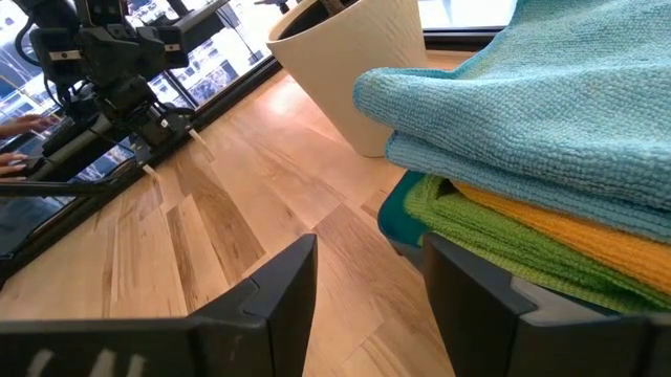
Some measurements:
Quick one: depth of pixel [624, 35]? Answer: About 152 mm
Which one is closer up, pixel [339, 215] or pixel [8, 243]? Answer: Pixel [339, 215]
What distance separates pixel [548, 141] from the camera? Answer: About 107 mm
